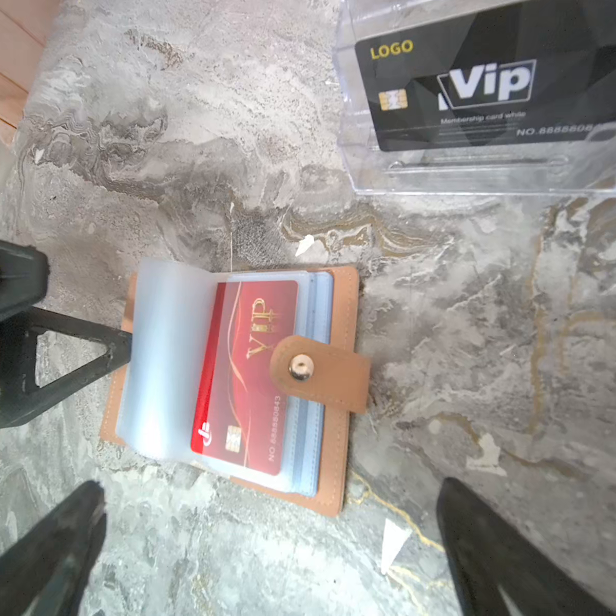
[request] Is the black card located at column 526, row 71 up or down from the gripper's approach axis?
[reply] up
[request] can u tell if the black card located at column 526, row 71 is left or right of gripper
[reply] right
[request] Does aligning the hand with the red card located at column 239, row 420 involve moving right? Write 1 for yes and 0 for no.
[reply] 0
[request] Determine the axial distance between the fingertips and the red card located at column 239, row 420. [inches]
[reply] 2.6 inches
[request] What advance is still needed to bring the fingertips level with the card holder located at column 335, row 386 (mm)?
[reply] 45 millimetres
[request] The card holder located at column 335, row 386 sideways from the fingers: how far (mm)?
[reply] right by 24 millimetres
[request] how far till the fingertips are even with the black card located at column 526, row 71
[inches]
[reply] 3.1 inches
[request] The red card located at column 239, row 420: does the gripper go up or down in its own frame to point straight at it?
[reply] down
